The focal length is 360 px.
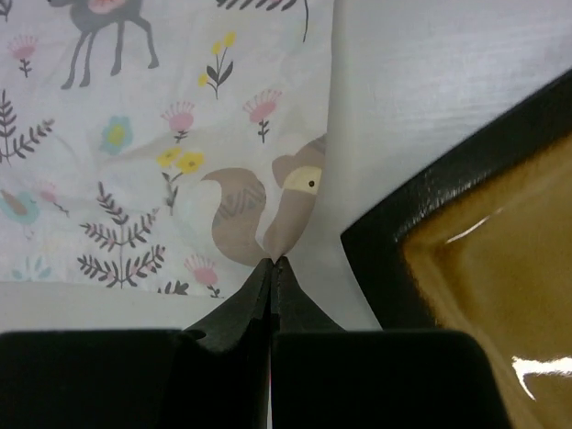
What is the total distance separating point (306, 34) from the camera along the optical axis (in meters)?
0.166

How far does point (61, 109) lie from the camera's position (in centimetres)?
21.7

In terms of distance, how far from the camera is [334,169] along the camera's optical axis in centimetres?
18.4

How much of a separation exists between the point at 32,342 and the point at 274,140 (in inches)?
5.60

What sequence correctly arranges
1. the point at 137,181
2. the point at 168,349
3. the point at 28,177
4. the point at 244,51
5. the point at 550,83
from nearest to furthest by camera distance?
1. the point at 168,349
2. the point at 550,83
3. the point at 244,51
4. the point at 137,181
5. the point at 28,177

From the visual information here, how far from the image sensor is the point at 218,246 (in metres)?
0.182

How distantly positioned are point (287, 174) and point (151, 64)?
9.9 cm

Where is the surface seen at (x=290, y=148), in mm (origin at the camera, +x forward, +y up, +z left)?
(164, 30, -2)

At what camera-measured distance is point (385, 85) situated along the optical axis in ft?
0.558

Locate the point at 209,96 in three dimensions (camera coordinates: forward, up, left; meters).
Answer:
(0.180, 0.058, 0.038)

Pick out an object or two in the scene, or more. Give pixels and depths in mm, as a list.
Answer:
- mat (131, 134): 201 mm

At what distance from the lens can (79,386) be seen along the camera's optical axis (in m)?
0.031

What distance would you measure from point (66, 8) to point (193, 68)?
0.099m

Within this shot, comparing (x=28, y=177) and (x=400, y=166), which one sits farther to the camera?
(x=28, y=177)

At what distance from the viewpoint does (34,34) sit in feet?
0.728

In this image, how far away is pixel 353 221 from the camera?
0.589 ft

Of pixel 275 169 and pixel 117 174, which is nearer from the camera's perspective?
pixel 275 169

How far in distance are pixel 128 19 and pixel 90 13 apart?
0.029m
